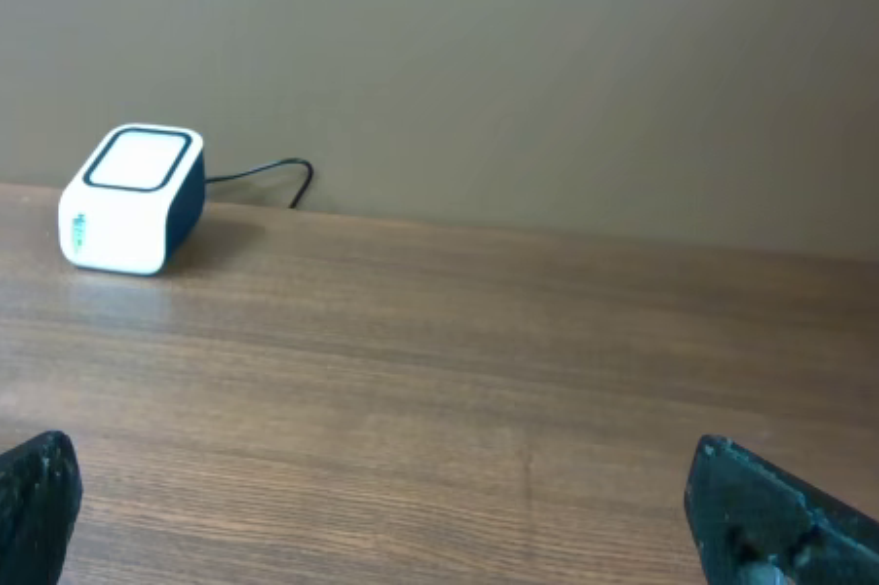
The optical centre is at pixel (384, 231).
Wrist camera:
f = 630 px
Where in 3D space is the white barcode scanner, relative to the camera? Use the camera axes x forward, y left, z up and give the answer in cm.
(49.4, 19.8, 2.7)
